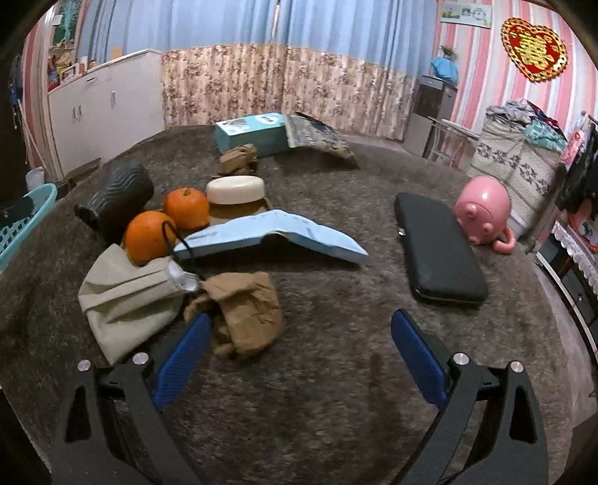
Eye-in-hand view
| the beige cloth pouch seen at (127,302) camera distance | 0.11 meters |
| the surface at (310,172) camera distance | 0.30 meters |
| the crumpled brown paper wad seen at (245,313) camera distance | 0.11 meters |
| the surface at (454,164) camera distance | 2.04 meters |
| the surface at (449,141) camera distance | 2.03 meters |
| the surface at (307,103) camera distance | 2.08 meters |
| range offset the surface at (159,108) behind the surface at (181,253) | 1.17 meters |
